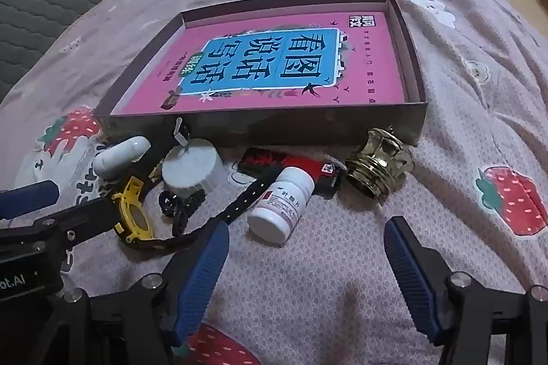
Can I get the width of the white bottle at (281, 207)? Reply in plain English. That'd be about 26 mm.
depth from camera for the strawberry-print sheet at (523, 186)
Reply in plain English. Roughly 175 mm.
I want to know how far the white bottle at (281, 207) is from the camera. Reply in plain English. 171 mm from the camera.
